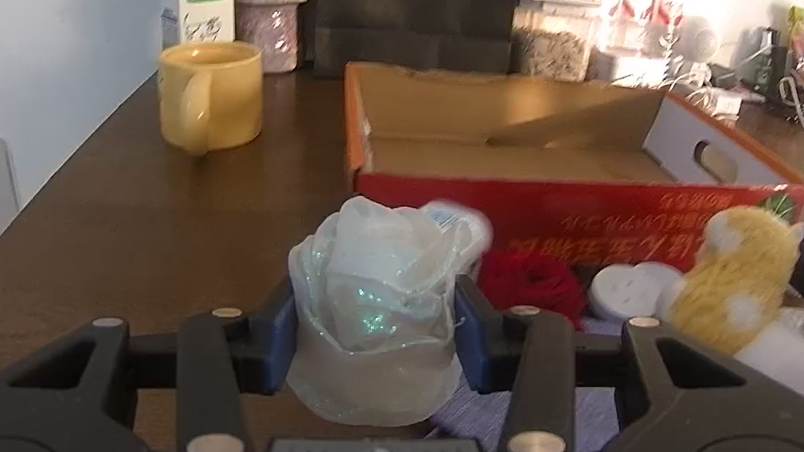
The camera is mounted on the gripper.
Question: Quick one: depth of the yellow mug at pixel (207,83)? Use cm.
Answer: 41.7 cm.

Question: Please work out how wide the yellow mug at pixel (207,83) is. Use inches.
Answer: Looks like 3.5 in.

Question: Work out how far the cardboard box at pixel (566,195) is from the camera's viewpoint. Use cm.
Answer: It's 28.5 cm away.

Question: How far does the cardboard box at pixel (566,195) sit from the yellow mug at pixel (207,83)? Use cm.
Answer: They're about 28.1 cm apart.

